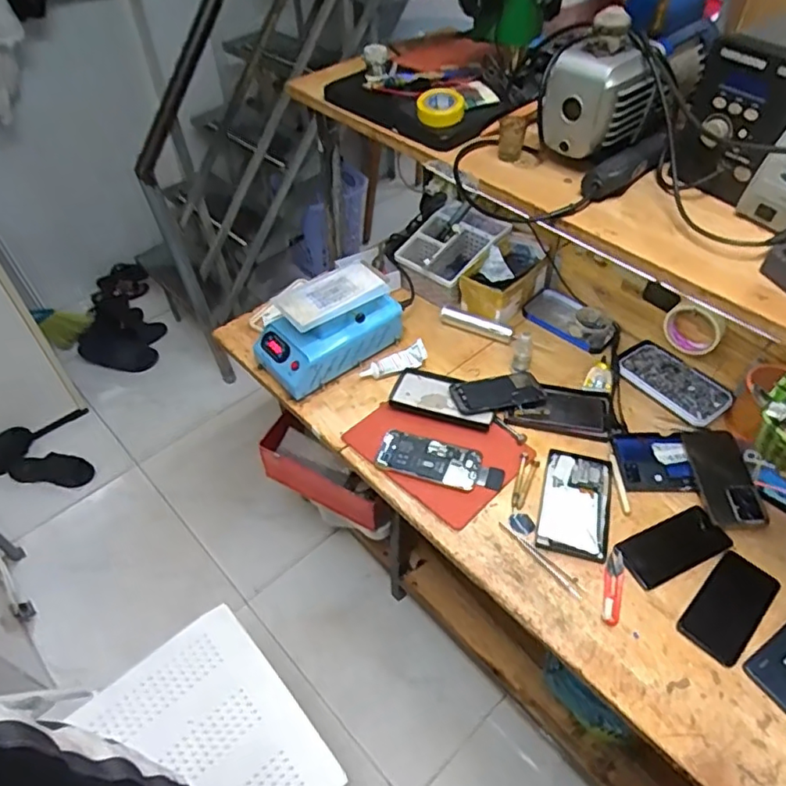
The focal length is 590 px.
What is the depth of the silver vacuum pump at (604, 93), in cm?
70.9
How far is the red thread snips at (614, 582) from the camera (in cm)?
80.4
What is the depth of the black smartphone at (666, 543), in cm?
84.2
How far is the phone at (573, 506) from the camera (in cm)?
89.0
